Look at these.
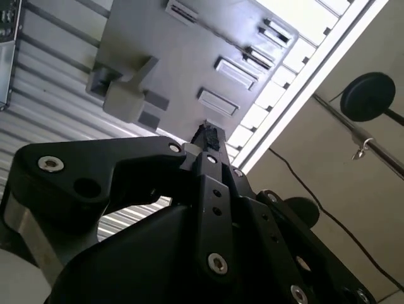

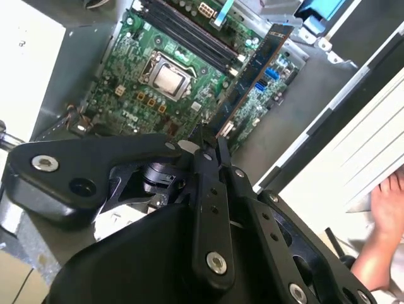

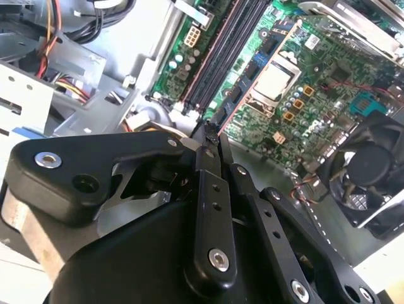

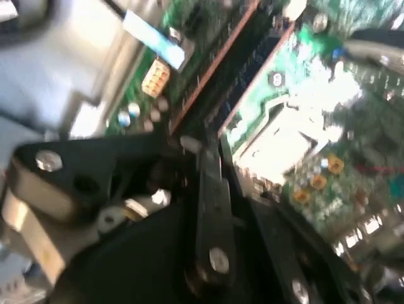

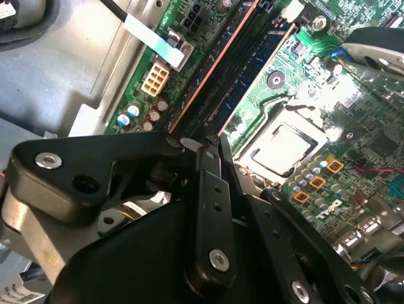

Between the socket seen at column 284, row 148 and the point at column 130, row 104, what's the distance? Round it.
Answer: 11cm
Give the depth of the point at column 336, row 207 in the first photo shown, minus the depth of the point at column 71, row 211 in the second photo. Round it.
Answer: 151cm
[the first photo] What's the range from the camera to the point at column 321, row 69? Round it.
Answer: 34cm
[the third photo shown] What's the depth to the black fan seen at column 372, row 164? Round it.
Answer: 24cm
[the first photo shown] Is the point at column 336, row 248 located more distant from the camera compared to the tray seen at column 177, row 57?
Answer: yes
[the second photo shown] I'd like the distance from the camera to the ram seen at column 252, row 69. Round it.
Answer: 16cm
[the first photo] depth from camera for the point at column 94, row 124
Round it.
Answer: 38cm
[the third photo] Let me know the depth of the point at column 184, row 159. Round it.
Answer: 12cm
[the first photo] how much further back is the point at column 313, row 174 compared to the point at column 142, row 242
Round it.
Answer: 136cm
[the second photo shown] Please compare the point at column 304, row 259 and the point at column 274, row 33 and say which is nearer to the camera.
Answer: the point at column 304, row 259
